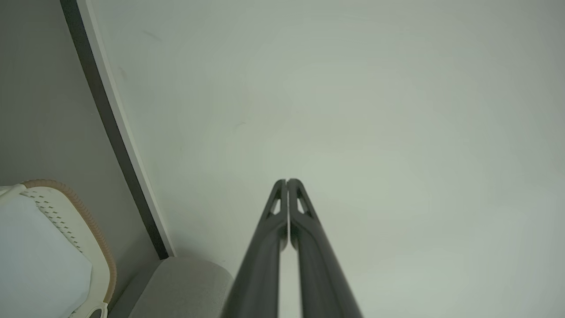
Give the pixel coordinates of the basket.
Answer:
(66,221)
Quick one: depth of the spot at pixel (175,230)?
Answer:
~77.6 centimeters
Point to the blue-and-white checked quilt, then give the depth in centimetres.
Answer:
no blue-and-white checked quilt in view
